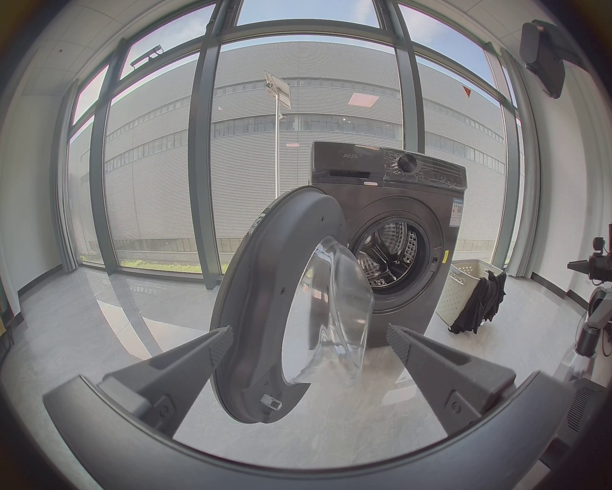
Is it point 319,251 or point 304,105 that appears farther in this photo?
point 304,105

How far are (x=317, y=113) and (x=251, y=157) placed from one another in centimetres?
55.2

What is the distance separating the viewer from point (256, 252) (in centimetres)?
16.2

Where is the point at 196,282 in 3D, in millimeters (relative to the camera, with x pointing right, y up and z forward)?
(-932, -317, 1248)

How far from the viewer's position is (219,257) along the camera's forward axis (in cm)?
126.5

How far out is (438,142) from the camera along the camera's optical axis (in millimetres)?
943

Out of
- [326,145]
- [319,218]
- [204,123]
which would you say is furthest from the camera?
[204,123]

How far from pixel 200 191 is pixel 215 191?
0.470 feet

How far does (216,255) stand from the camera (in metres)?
1.232

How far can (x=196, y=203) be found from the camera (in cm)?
97.7

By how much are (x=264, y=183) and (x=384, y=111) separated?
40.65 inches

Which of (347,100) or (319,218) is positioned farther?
(347,100)

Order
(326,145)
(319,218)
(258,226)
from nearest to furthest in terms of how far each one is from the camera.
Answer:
(258,226) < (319,218) < (326,145)

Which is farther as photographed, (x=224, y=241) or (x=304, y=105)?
(x=224, y=241)

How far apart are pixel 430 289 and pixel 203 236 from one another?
1361 mm

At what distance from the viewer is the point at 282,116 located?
0.958 metres

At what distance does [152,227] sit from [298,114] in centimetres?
151.8

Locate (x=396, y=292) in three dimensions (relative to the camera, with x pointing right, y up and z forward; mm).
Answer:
(363, -191, 608)

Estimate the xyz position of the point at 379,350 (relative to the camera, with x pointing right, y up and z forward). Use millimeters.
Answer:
(360, -513, 693)

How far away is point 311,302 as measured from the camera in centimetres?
22.8

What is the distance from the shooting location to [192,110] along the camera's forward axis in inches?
30.74

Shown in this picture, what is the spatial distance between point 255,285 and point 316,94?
1327 mm

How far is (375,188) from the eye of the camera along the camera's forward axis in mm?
475
